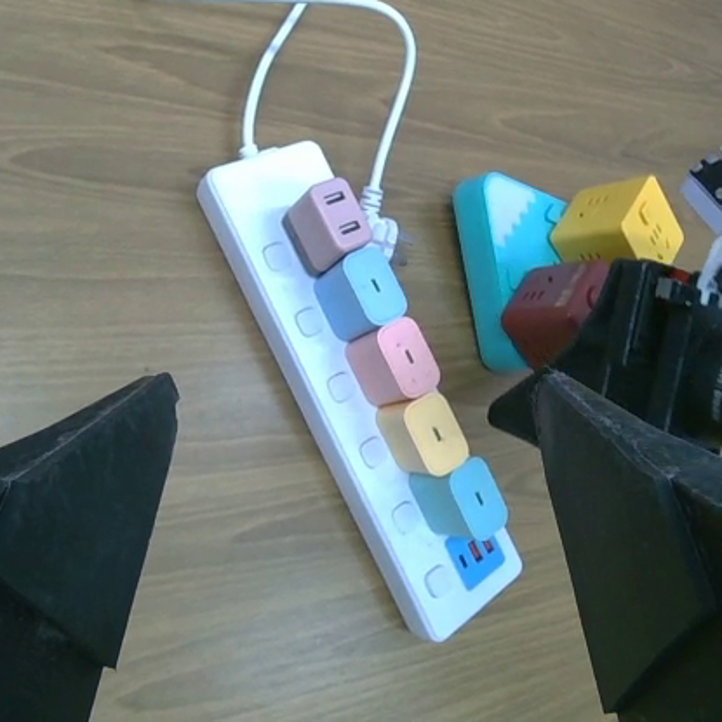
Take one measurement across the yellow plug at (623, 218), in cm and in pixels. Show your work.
Physical span ~ 7.8 cm
Edges: (563, 217), (676, 219)
Span in pixels = sqrt((676 - 563)**2 + (219 - 217)**2) = 113 px
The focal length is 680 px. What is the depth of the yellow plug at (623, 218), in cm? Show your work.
Depth = focal length * physical span / span in pixels = 680 * 7.8 / 113 = 46.9 cm
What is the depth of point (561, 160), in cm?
56.7
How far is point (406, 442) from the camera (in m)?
0.368
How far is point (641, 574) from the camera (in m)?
0.094
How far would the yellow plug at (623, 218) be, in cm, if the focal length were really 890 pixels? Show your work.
Depth = focal length * physical span / span in pixels = 890 * 7.8 / 113 = 61.4 cm
